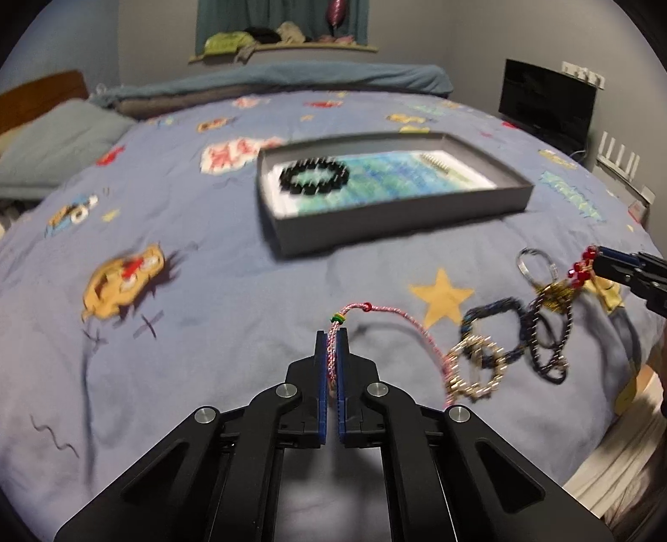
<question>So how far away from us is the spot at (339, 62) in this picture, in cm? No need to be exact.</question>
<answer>98</answer>
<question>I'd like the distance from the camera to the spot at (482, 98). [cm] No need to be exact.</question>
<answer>148</answer>
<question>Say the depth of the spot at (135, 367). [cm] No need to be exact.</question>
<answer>12</answer>
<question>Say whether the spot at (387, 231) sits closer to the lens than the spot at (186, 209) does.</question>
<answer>yes</answer>
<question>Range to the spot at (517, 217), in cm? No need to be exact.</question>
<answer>24</answer>
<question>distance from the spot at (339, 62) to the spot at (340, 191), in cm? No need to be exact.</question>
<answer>116</answer>
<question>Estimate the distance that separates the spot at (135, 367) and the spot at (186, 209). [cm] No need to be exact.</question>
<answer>19</answer>
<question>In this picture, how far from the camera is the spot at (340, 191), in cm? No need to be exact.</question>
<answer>27</answer>
